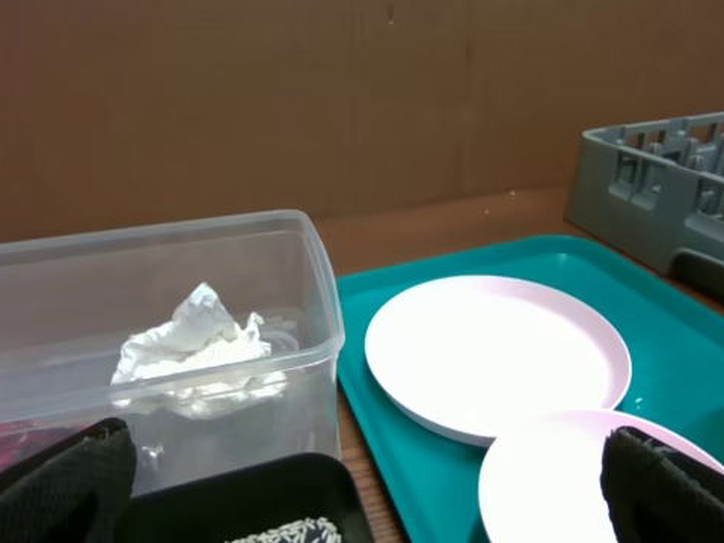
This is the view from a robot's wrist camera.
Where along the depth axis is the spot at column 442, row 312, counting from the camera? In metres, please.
Maybe 0.410 m.
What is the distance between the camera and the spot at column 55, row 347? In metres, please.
It's 0.381 m away.
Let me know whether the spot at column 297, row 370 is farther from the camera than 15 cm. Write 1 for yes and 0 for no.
1
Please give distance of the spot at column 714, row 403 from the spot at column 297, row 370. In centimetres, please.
The distance is about 28.2 cm.
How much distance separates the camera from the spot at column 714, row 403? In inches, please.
12.5 in.
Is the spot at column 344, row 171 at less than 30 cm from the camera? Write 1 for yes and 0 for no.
0
